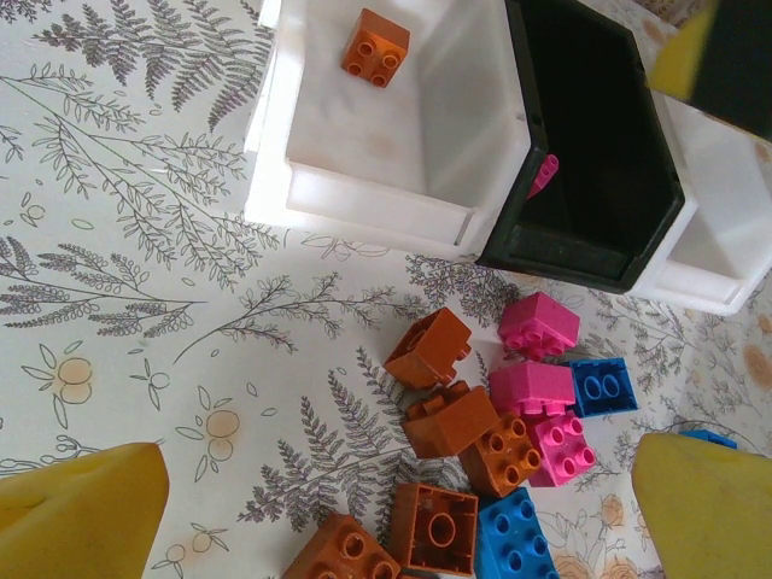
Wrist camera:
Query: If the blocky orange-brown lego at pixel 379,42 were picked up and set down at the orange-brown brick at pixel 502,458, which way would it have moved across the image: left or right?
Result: right
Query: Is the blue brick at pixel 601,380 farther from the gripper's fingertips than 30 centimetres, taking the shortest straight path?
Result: no
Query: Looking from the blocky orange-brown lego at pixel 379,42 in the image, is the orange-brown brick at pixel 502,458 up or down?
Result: down
